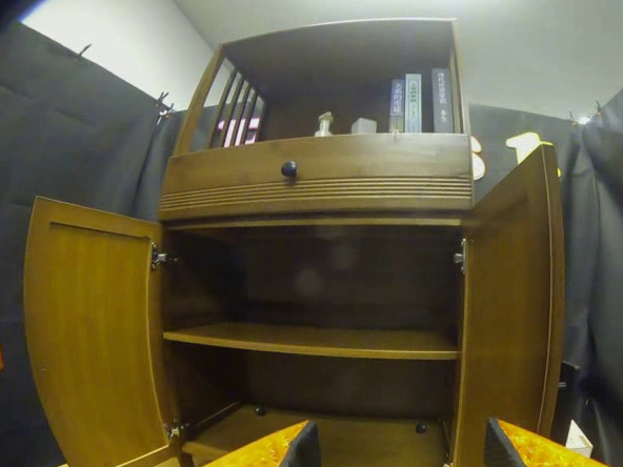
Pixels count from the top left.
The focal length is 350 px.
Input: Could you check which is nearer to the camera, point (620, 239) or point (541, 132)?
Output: point (620, 239)
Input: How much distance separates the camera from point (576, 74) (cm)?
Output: about 110.5 cm
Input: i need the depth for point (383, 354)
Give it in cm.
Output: about 46.0 cm
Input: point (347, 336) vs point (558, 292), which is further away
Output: point (347, 336)
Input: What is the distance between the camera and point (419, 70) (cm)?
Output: about 82.8 cm
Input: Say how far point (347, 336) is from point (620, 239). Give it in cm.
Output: about 108.4 cm
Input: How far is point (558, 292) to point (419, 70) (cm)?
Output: about 88.4 cm
